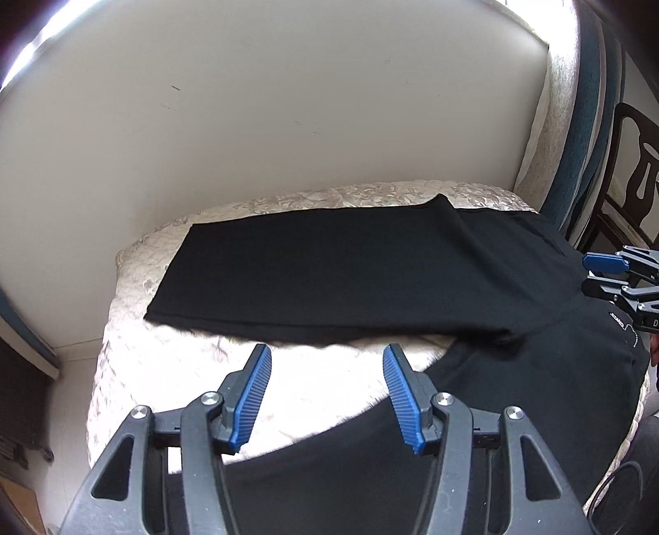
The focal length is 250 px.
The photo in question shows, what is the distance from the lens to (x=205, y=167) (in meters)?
0.375

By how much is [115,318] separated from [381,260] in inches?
12.22

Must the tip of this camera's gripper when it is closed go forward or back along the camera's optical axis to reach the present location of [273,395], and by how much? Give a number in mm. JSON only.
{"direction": "forward", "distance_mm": 41}

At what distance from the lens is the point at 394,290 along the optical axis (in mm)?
222

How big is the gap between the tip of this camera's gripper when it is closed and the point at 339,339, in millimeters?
72

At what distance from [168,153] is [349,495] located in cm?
50.0

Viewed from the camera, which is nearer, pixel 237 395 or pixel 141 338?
pixel 237 395

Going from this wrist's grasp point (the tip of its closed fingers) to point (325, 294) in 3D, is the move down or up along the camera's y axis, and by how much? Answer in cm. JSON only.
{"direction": "up", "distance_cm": 2.4}

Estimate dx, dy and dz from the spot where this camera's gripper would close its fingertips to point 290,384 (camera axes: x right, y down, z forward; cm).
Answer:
(-2.7, 4.2, 4.7)

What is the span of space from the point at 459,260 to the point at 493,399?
14.8 centimetres

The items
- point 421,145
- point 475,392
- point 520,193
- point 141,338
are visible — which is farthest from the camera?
point 520,193

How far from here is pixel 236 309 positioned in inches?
8.65

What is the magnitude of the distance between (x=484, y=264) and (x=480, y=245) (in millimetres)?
27

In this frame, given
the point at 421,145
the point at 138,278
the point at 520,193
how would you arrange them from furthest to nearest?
1. the point at 520,193
2. the point at 421,145
3. the point at 138,278

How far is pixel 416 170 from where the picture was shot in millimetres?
483

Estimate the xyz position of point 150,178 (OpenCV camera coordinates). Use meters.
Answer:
(-0.315, -0.184, 0.350)

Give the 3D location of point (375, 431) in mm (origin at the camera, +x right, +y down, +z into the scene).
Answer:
(33, 100, 148)

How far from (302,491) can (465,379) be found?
0.467ft

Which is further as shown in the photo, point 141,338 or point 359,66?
point 359,66

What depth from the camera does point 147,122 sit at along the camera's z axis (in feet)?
0.922

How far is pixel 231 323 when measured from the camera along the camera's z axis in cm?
21.1

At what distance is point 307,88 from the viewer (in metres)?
0.328

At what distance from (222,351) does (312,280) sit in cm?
10.3

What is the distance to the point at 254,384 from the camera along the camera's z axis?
0.089 m

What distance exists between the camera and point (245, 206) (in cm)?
35.9

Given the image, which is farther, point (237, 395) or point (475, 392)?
point (475, 392)

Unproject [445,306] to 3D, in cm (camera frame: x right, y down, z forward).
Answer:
(10.3, 2.2, 20.6)
